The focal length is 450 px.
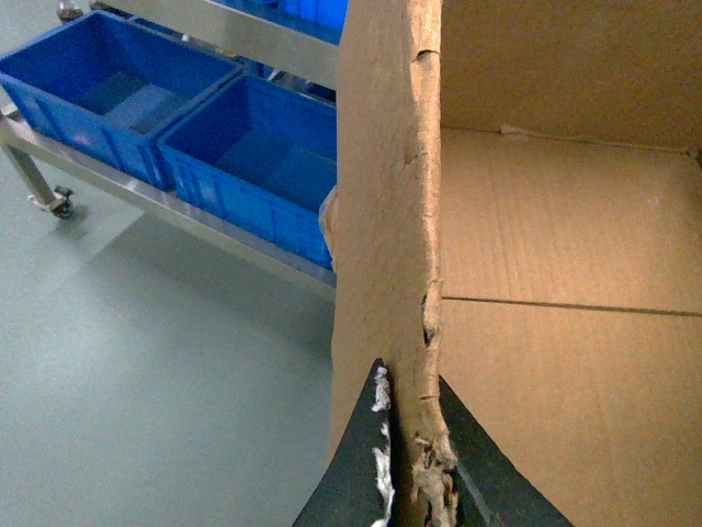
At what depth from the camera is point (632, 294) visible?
31.0 centimetres

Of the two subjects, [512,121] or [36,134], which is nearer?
[512,121]

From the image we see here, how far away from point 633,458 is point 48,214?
1.776m

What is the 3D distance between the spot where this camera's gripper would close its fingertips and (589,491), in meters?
0.217

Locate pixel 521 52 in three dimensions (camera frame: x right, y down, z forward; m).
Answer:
(0.099, -0.139, 0.277)

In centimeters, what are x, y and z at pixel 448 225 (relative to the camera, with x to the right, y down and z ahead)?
(6.0, -3.4, 31.0)

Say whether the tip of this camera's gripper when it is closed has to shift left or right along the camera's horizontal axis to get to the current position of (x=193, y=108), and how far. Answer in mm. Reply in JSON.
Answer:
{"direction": "left", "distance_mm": 390}

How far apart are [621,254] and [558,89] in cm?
12.7

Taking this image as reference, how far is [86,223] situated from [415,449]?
1.730 meters

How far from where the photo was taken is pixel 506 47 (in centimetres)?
27.4

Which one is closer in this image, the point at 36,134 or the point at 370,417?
the point at 370,417

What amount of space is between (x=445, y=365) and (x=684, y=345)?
171mm

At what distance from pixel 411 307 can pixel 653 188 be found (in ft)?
1.185

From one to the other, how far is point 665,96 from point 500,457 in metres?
0.348

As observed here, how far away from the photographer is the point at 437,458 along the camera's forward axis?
7.2 centimetres

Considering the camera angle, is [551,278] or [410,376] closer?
[410,376]

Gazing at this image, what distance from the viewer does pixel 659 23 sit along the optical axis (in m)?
0.255

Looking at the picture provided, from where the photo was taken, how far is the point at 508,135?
35.5 centimetres

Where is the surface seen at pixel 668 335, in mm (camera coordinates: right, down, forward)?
(208, 42, 301)

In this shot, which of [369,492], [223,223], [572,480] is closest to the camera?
[369,492]

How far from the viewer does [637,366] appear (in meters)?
0.288

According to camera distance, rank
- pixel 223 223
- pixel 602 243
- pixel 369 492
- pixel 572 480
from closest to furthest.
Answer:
pixel 369 492 < pixel 572 480 < pixel 602 243 < pixel 223 223

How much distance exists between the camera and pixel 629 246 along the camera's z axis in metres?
0.327

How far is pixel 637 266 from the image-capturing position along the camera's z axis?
0.321m

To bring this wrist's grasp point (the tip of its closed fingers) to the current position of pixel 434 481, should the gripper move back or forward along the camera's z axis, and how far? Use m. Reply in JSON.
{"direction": "back", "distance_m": 0.028}

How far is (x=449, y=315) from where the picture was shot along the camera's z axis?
279 mm

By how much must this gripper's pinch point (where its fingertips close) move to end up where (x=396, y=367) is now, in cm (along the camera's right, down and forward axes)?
(-0.2, -0.5, -1.4)
